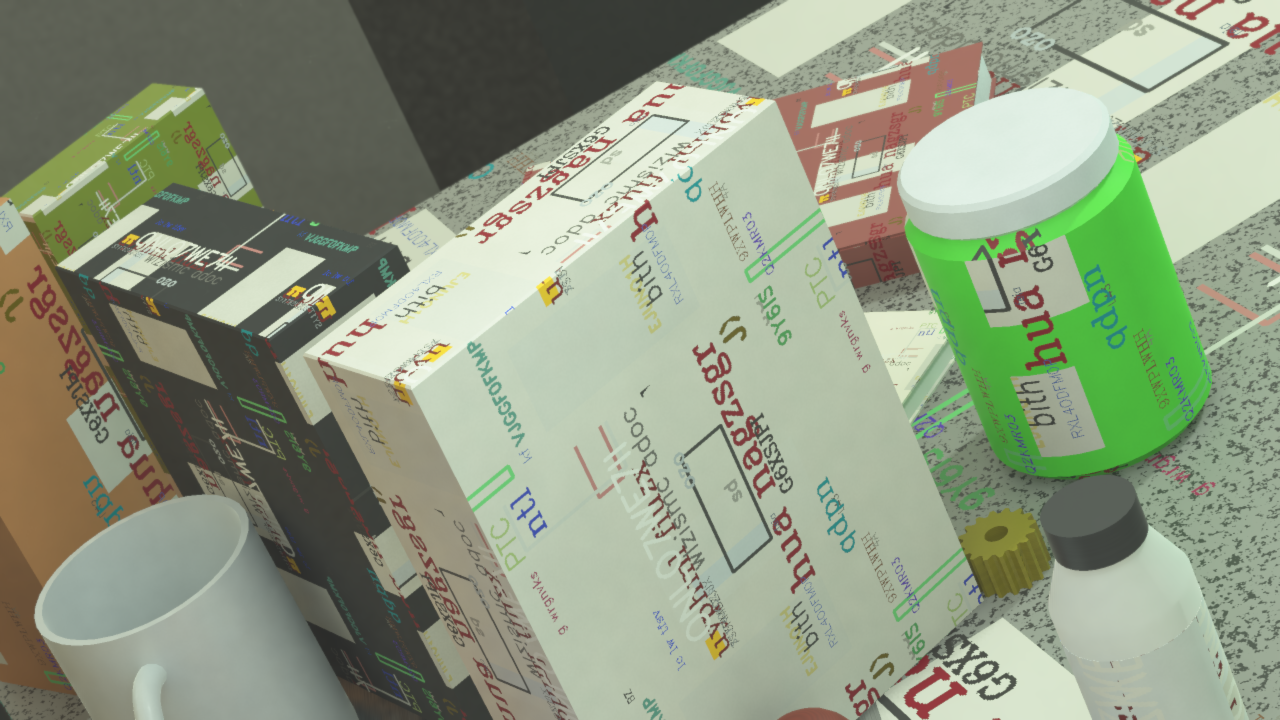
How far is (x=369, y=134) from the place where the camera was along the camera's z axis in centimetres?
371.8

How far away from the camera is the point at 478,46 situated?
2735 mm

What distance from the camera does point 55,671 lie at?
51.42 inches

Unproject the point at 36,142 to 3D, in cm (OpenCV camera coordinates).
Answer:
(-77.9, -28.1, 411.3)

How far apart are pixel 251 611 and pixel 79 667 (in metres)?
0.065

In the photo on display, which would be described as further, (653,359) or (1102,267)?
(1102,267)

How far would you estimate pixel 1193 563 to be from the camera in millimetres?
1094

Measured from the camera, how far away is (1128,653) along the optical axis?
0.961m

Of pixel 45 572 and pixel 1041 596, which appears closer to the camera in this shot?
pixel 1041 596

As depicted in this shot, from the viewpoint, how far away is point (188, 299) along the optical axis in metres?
1.130

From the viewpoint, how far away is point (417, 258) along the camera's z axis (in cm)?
153.0

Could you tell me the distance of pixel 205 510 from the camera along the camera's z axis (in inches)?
47.13

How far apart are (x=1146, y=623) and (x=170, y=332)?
38.4 cm

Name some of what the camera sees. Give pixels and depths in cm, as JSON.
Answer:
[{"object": "jar", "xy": [1053, 284], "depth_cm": 111.2}, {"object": "box", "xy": [653, 436], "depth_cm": 101.5}]

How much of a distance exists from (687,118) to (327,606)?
273 millimetres

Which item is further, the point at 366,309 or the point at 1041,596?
the point at 1041,596

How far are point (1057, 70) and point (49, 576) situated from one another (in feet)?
1.656

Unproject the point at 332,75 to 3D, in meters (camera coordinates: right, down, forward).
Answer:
(-0.378, -0.349, 3.914)
